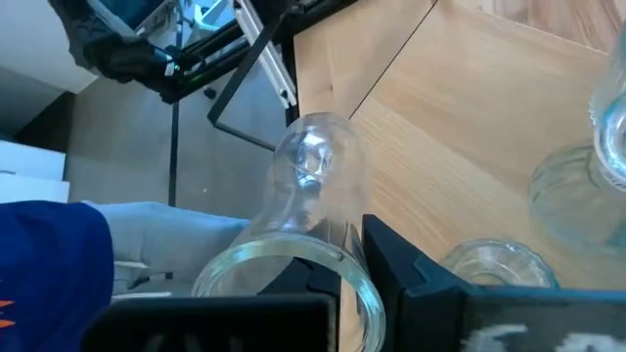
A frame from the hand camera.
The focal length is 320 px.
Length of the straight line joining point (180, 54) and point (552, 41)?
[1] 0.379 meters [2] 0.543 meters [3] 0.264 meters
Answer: 2
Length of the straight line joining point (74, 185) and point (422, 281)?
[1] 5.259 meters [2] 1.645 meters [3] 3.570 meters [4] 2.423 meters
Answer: 3
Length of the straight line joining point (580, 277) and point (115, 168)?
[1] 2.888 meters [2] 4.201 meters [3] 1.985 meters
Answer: 1
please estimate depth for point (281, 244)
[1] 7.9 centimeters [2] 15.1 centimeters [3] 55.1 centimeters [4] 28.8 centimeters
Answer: 1
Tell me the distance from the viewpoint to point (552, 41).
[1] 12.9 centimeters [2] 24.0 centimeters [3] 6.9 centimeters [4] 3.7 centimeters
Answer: 2
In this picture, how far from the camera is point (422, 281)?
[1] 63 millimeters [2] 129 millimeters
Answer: 1
